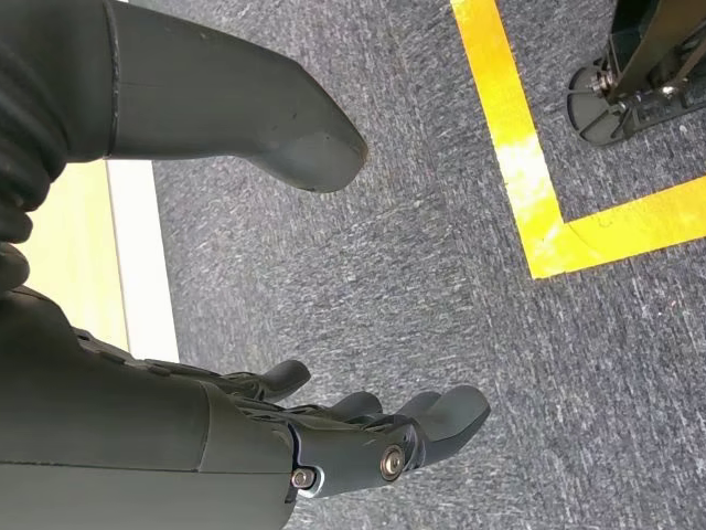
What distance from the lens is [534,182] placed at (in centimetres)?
63.4

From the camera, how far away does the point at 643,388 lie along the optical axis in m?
0.561

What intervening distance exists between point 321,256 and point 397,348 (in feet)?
0.732

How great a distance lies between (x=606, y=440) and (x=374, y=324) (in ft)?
1.229

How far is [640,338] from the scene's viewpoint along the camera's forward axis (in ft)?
1.839

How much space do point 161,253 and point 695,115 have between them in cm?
115.1

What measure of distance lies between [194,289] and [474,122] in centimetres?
79.0

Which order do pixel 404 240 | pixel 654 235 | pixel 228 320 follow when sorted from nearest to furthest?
pixel 654 235 < pixel 404 240 < pixel 228 320

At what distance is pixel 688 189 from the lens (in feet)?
1.712

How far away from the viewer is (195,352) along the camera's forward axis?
3.909ft

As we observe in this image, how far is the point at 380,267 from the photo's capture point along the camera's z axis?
811 mm

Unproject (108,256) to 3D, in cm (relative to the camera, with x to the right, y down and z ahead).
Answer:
(-58.8, -2.0, 119.1)

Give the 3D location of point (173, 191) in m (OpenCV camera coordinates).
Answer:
(-0.447, -0.183, 1.234)

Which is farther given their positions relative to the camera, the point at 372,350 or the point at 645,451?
the point at 372,350

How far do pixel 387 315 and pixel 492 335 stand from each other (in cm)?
18.3

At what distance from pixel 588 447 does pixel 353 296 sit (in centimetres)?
41.8

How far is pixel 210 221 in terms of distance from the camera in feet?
3.714

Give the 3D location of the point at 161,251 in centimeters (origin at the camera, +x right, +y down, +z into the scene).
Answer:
(-49.3, -3.6, 127.6)

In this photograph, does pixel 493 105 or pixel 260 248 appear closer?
pixel 493 105

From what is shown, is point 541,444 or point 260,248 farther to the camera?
point 260,248

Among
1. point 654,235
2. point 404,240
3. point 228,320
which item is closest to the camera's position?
point 654,235

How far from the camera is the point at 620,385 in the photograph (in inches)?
22.73

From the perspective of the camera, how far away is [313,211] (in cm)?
90.8
